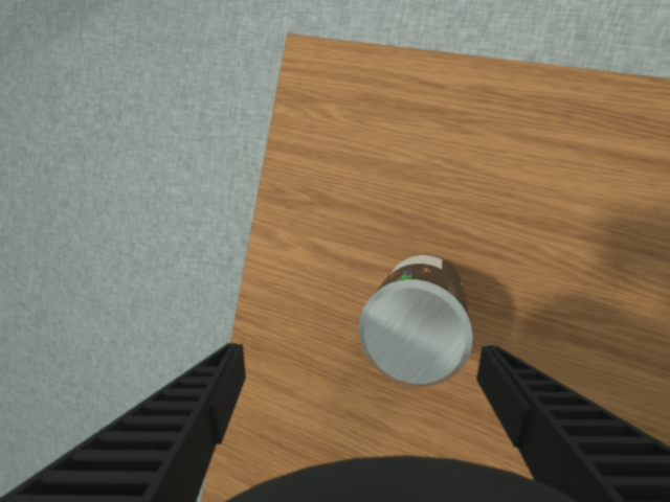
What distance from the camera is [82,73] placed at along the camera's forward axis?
1401 mm

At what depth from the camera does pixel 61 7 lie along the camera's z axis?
54.85 inches

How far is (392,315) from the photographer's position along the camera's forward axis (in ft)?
0.664

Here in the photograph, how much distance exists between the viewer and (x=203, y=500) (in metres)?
0.431

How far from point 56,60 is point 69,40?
0.110 meters

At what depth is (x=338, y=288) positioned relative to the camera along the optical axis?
341 mm

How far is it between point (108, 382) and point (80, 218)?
75.4cm

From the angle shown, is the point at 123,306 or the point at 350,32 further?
the point at 123,306

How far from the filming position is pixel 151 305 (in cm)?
143.9

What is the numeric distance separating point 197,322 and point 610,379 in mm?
1357

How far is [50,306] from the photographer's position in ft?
5.350

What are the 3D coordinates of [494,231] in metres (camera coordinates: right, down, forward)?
(0.136, -0.016, 0.292)

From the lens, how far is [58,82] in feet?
4.745

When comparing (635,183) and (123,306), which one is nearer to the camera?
(635,183)

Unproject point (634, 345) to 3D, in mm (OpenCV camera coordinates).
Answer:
(237, 75, 271)

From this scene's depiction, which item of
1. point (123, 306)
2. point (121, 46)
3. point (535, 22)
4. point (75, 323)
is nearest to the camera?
point (535, 22)

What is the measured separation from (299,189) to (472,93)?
0.570 ft
